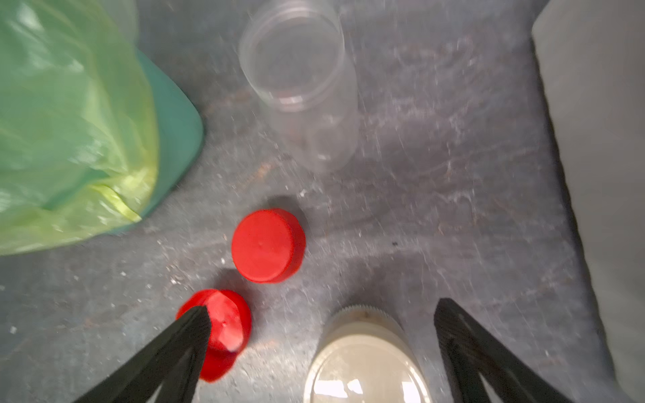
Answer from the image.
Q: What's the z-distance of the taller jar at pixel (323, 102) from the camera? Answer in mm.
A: ~138 mm
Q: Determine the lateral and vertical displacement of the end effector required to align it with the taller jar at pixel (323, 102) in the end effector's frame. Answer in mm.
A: right 3 mm, up 73 mm
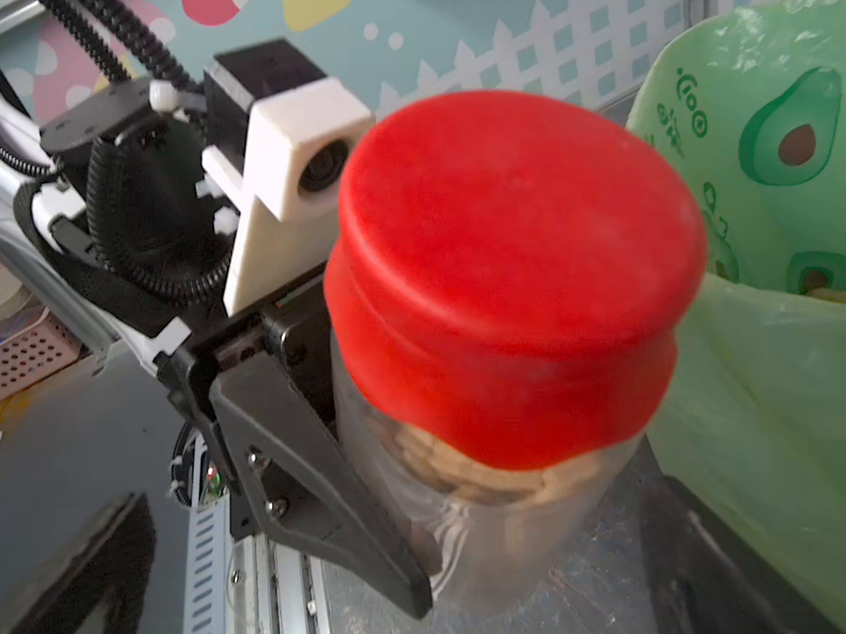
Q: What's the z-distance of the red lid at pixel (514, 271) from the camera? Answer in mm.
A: ~75 mm
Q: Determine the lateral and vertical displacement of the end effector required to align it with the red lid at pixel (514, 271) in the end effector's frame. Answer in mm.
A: right 19 mm, up 51 mm
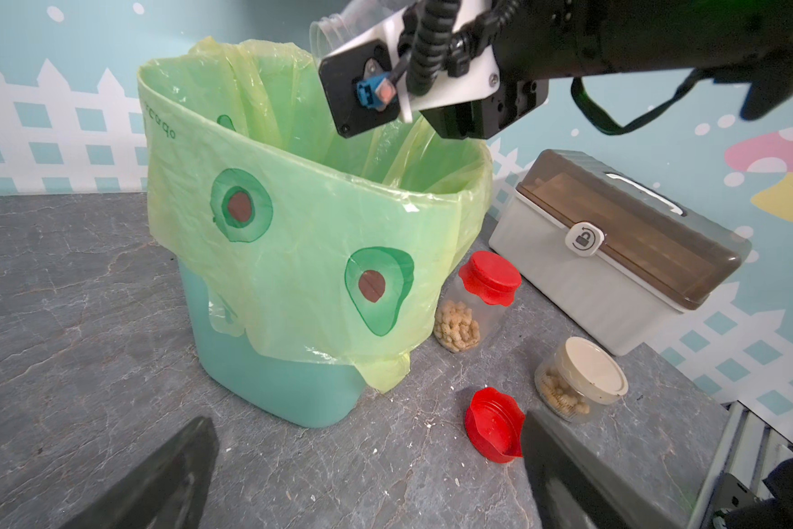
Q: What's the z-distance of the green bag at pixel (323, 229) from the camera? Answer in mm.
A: ~145 mm
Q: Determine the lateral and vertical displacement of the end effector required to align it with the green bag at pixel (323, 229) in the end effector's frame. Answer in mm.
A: left 20 mm, up 36 mm
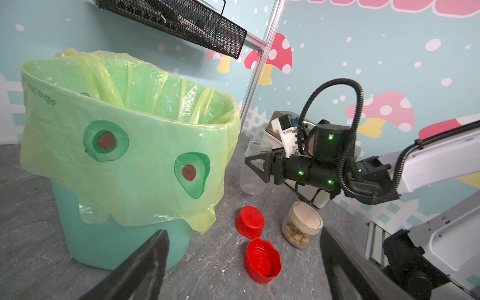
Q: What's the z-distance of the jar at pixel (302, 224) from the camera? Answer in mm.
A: ~389 mm
